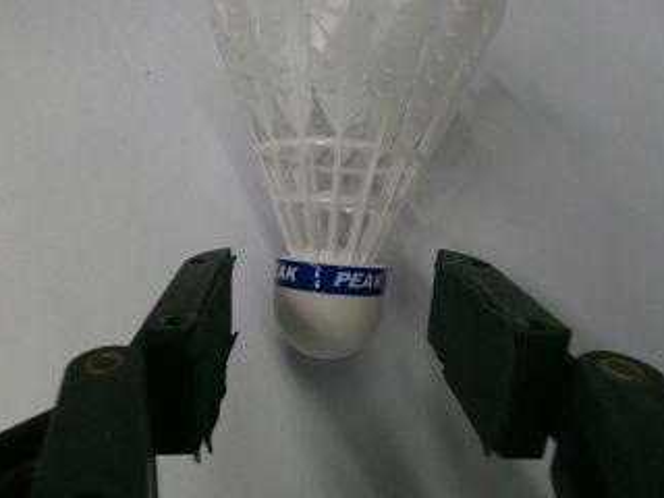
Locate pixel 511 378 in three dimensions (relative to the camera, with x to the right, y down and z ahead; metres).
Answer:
(0.026, 0.019, 0.069)

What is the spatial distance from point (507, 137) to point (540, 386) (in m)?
0.075

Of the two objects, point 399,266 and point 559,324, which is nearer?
point 559,324

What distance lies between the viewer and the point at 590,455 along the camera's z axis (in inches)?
2.44

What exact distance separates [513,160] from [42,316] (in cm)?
14.2

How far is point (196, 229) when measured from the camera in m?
0.130

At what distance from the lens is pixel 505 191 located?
0.120 m

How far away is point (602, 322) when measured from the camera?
0.110 m

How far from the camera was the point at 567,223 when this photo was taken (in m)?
0.116

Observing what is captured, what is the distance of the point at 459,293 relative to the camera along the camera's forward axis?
0.084 m

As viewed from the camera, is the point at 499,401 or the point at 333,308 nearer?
the point at 499,401

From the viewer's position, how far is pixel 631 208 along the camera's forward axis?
0.115 metres

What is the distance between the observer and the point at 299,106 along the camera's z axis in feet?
0.282

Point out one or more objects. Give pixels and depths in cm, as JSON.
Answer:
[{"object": "white plastic shuttlecock", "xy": [330, 312], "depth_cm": 9.6}]

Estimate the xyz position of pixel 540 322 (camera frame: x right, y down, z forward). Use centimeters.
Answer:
(3.0, 1.1, 7.0)

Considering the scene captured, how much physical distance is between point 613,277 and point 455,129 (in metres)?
0.053

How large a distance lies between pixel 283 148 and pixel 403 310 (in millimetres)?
52

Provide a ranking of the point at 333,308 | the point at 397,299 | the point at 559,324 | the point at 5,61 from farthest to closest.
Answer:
the point at 5,61 > the point at 397,299 > the point at 333,308 > the point at 559,324
